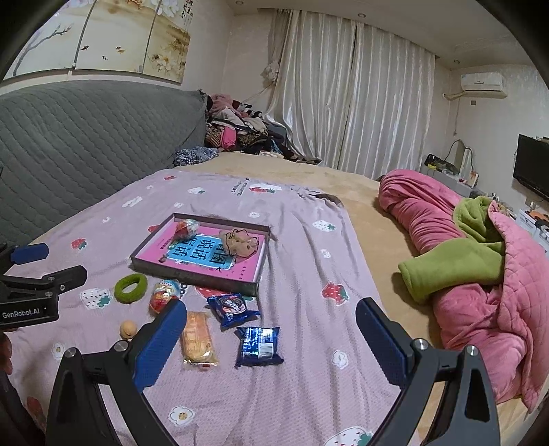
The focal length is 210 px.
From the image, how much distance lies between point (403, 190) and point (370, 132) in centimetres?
210.1

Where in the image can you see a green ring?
[130, 288]

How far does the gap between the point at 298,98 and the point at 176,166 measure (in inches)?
72.72

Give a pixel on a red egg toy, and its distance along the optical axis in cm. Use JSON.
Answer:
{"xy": [187, 227], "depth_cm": 51.6}

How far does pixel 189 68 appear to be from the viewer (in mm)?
1433

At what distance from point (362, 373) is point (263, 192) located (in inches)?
29.77

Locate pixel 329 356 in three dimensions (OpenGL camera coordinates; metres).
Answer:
(0.090, -0.186, -0.289)

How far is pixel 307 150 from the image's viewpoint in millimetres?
2552

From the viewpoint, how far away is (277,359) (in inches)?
10.86

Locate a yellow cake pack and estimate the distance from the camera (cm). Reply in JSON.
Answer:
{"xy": [198, 338], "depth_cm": 27.1}

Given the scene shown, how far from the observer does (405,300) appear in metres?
0.428

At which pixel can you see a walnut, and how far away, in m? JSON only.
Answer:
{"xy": [127, 329], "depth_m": 0.262}

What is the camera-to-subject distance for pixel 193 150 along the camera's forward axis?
1457 mm

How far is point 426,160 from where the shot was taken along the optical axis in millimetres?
2369

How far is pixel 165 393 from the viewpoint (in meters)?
0.200

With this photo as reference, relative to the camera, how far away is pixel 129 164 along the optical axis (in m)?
0.877

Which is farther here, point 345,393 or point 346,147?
point 346,147

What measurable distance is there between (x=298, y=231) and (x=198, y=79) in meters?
2.157

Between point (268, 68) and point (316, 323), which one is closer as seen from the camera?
point (316, 323)

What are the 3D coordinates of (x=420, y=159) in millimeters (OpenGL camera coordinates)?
(2177, 1183, -2387)

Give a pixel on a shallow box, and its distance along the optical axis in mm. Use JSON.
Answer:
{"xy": [192, 274], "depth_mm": 403}

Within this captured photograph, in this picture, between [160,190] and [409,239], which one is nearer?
[409,239]

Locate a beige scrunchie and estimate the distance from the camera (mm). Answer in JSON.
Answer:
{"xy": [242, 244], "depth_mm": 483}
